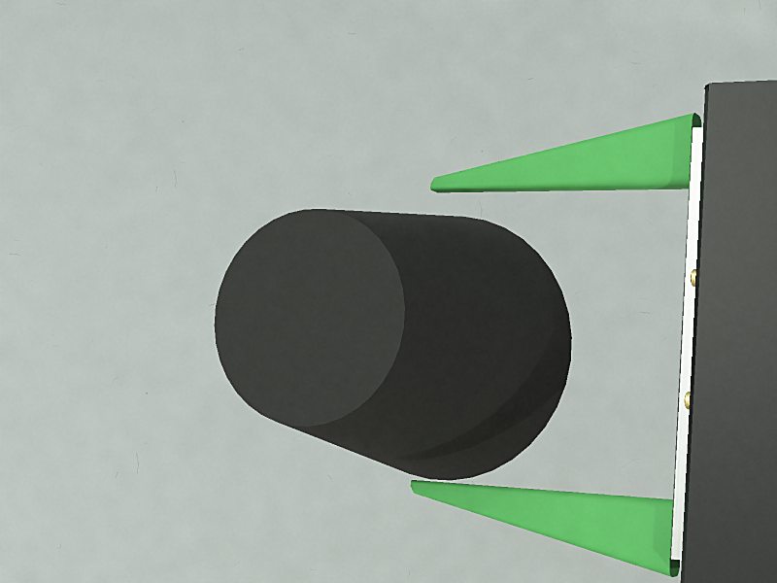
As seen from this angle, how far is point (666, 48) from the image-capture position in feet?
6.62

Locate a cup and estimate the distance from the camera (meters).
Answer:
(397, 336), 0.454 meters

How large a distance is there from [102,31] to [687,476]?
159.3cm

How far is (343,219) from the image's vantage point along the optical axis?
466 mm

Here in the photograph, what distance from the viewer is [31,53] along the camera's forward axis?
1.91m

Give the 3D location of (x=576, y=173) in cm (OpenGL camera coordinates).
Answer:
(5.5, 3.5, -48.2)

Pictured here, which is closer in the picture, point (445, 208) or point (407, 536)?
point (407, 536)

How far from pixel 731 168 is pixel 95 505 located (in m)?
1.29

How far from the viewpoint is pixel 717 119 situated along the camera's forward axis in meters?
0.45

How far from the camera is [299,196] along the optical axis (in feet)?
6.09

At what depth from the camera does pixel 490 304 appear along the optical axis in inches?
19.41

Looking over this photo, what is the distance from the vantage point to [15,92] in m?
1.89

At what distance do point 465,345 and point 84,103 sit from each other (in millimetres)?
1475

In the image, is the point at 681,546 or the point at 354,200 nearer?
the point at 681,546

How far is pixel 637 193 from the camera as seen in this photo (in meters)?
1.91

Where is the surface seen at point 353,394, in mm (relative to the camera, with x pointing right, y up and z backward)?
(-10, -29, -458)

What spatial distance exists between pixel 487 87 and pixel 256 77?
0.900 ft

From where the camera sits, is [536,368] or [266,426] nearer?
[536,368]
